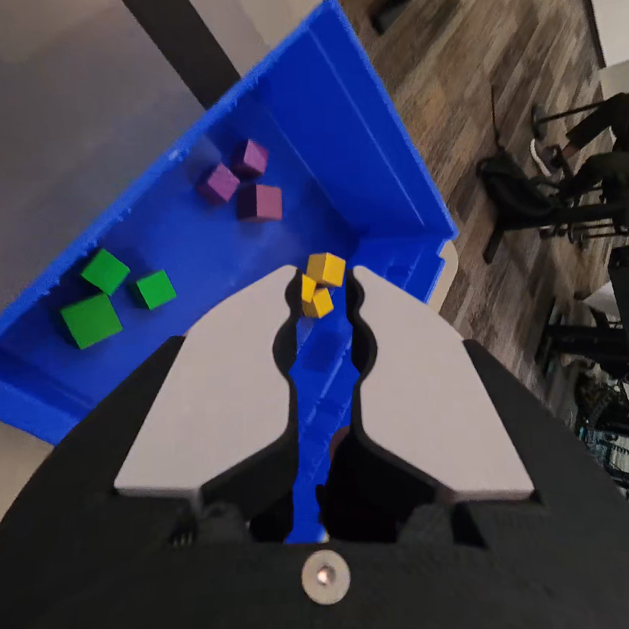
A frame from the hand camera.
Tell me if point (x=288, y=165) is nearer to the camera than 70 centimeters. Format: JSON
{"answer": true}
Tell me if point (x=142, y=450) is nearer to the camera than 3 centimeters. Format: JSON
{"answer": false}
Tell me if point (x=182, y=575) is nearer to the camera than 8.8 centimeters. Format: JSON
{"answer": true}
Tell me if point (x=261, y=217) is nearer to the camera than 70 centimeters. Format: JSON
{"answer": true}
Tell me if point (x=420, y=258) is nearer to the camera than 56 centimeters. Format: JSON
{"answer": true}
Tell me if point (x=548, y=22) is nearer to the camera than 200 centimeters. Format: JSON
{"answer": false}
